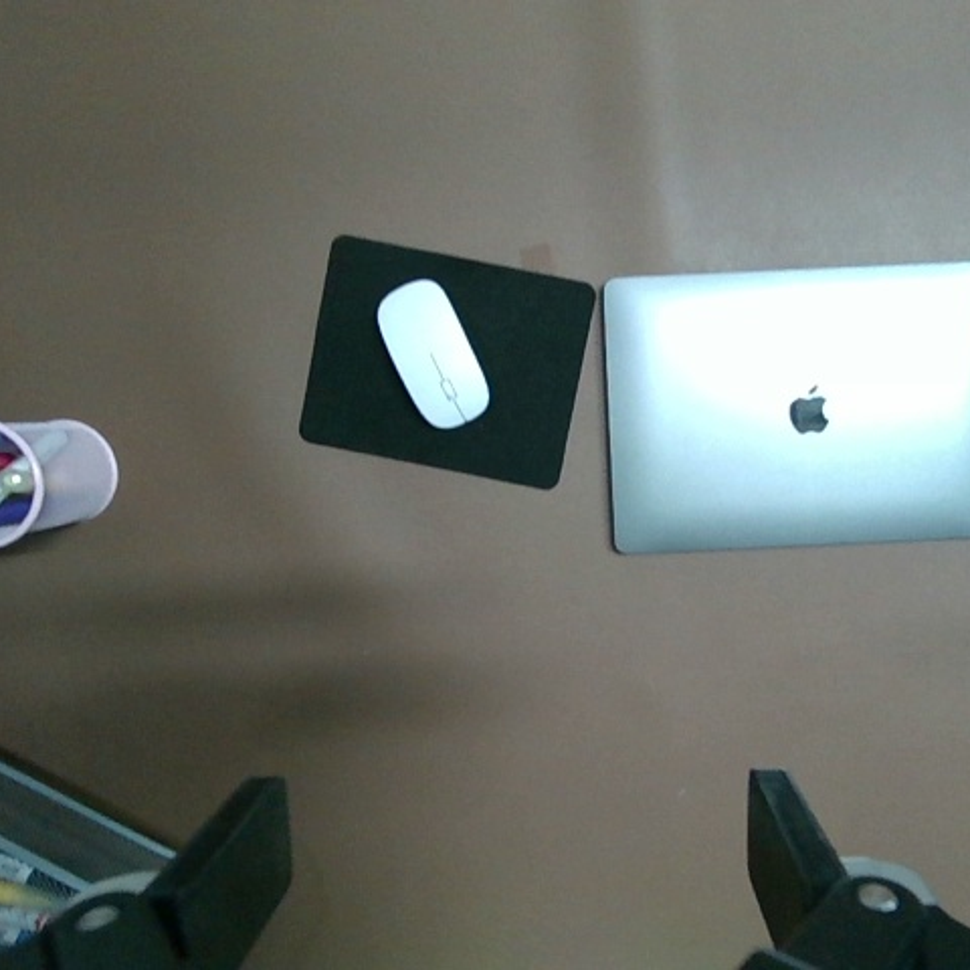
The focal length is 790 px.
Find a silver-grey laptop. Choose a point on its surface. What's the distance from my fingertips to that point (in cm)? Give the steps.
Where the fingertips would meet: at (523, 789), depth: about 16.4 cm
Silver-grey laptop: at (793, 405), depth: about 59.8 cm
Forward = object depth - fingertip depth = 59.8 - 16.4 = 43.4 cm
Right of the fingertips: about 17.9 cm
Down from the fingertips: about -13.0 cm
Distance = sqrt(forward^2 + right^2 + down^2) = sqrt(43.4^2 + 17.9^2 + (-13.0)^2) = 48.7 cm
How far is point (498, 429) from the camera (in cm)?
61.0
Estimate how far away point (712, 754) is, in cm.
63.4
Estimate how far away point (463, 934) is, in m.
0.652
